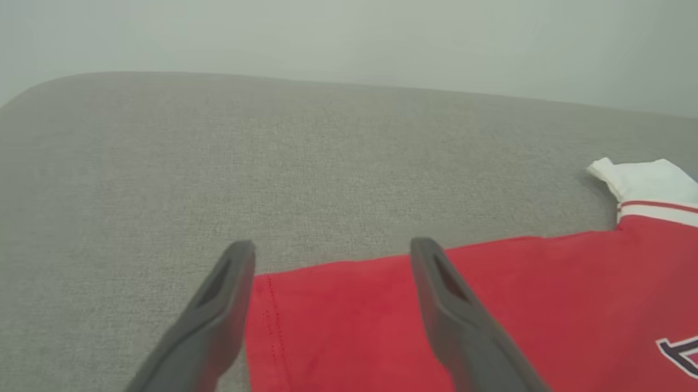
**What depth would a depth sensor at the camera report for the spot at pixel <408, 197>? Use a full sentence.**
In camera coordinates, the spot at pixel <408, 197> has a depth of 28.0cm.

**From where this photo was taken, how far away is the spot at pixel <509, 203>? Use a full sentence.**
Seen from the camera, the spot at pixel <509, 203> lies at a depth of 28.9cm.

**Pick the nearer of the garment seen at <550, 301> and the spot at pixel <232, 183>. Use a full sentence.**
Between the spot at pixel <232, 183> and the garment seen at <550, 301>, the nearer to the camera turns out to be the garment seen at <550, 301>.

